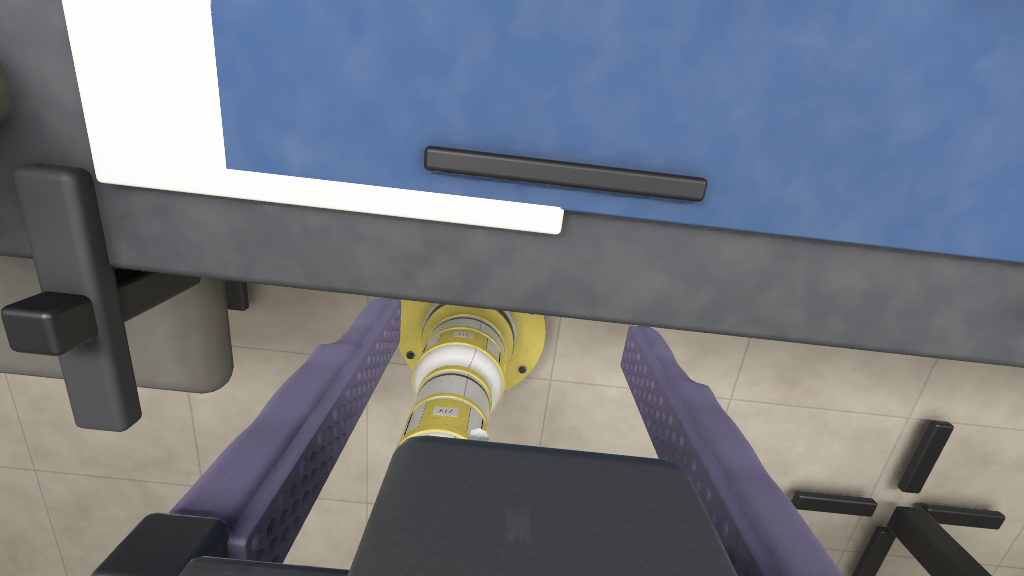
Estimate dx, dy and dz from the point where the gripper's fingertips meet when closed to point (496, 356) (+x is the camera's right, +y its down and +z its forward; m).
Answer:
(-0.036, 0.139, 0.882)

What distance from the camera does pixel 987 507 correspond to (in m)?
1.527

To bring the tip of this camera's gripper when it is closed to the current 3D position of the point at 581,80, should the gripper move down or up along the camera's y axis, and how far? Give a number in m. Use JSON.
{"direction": "up", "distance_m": 0.198}

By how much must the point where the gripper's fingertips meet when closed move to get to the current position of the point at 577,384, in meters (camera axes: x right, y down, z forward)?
(0.196, 0.274, 1.224)

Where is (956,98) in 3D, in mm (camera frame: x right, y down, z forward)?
(389, -166, 405)

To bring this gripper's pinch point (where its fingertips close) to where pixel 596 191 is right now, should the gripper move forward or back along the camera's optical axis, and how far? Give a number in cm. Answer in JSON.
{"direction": "forward", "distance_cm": 27.0}

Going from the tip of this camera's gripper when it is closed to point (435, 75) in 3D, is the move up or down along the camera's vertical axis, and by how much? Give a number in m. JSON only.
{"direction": "up", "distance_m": 0.203}

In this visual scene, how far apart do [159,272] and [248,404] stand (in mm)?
1074

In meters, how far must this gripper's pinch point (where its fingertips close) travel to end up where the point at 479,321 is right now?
0.973

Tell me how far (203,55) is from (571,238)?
36.9cm

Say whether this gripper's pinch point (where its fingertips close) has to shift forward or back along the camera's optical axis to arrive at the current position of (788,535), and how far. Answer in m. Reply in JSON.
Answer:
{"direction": "back", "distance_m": 0.086}

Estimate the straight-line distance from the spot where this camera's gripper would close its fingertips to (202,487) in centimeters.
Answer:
10.6

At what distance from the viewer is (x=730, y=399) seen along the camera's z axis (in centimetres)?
140.1

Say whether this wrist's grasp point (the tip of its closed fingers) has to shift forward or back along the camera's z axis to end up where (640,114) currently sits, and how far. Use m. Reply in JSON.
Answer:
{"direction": "forward", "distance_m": 0.246}

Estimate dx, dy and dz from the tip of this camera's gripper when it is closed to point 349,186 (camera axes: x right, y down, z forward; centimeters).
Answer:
(-15.5, -11.3, 27.2)

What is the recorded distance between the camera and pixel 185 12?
1.286 feet

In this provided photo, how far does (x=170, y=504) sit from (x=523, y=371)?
4.354ft

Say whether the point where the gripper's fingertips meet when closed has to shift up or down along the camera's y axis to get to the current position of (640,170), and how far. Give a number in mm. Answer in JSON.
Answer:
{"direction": "up", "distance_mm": 124}

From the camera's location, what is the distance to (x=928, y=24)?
1.266 ft

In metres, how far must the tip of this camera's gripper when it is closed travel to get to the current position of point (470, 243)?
0.315
